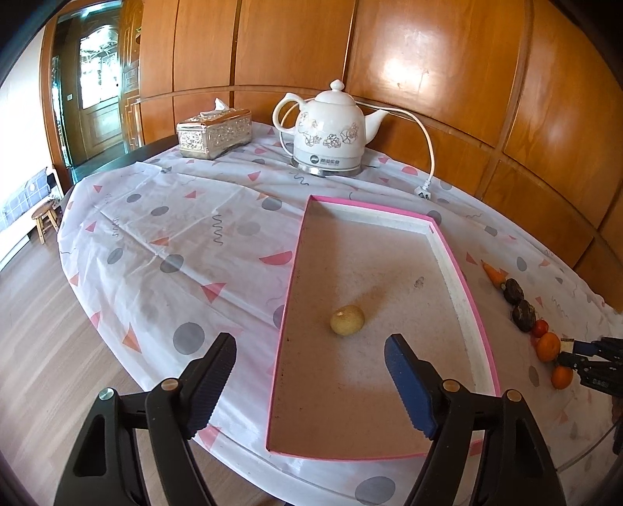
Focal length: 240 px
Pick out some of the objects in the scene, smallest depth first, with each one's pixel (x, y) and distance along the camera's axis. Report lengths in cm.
1. white pink shallow box: [333, 397]; 16.6 cm
2. yellow potato: [347, 320]; 19.6 cm
3. dark brown mushroom: [513, 292]; 26.2 cm
4. orange carrot: [497, 278]; 28.2 cm
5. white ceramic electric kettle: [331, 133]; 39.1 cm
6. ornate tissue box: [206, 135]; 43.9 cm

